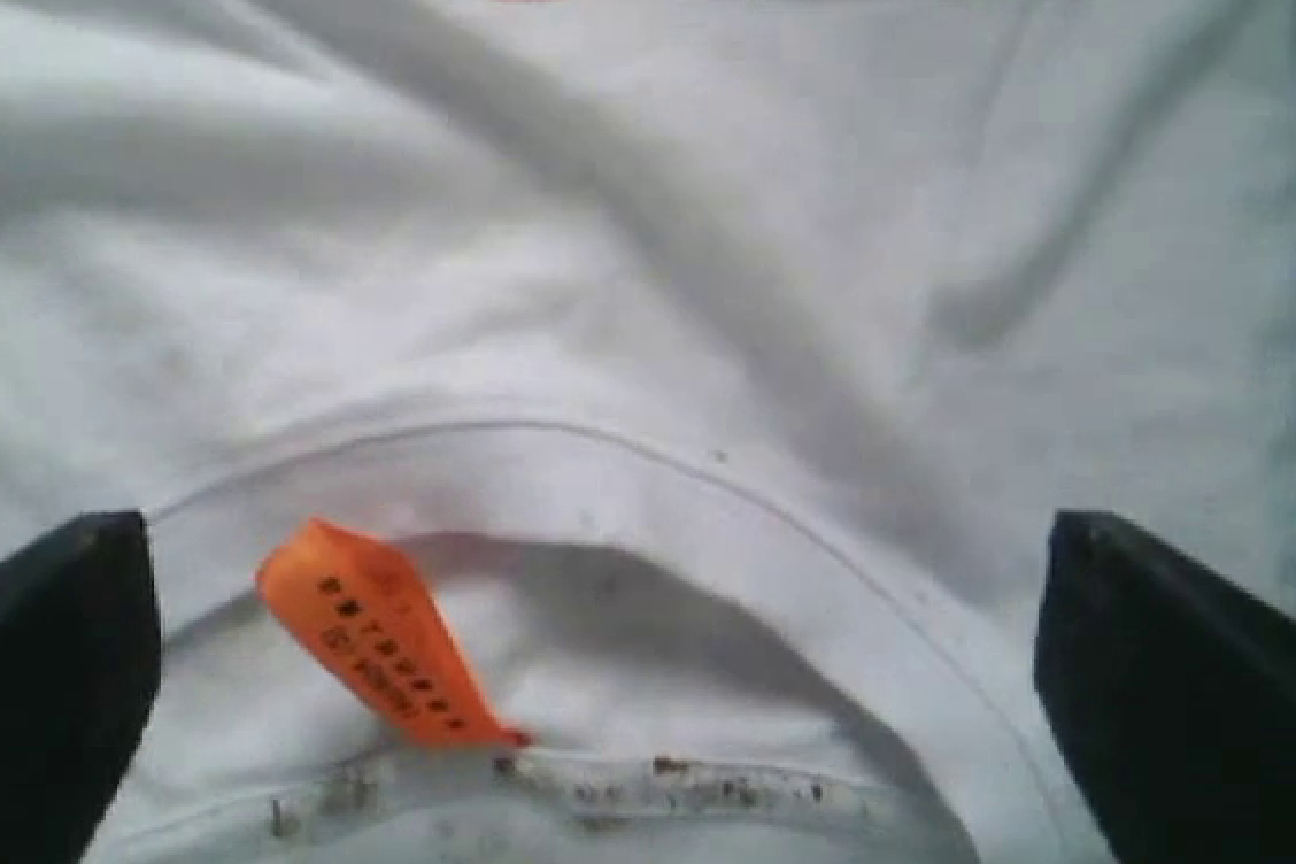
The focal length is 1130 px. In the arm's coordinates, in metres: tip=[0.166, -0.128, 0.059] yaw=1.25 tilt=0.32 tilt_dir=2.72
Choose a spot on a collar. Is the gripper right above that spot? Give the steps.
Collar: at (554, 458)
Where the gripper would land: (590, 475)
Offset right in the picture: about -0.005 m
Offset up in the picture: about 0.003 m
Picture right, in the arm's axes = (cos(yaw), sin(yaw)) = (cos(1.25), sin(1.25)) = (0.315, 0.949)
Picture up, in the arm's axes = (-sin(yaw), cos(yaw)) = (-0.949, 0.315)
Move = offset right * picture right + offset up * picture up = -0.005 * (0.315, 0.949) + 0.003 * (-0.949, 0.315) = (-0.004, -0.004) m
New position = tip + move = (0.166, -0.128) + (-0.004, -0.004) = (0.162, -0.132) m
Distance to move = sqrt((-0.004)^2 + (-0.004)^2) = 0.006 m
Lined up (within 0.02 m)? 0.006 < 0.02, so yes
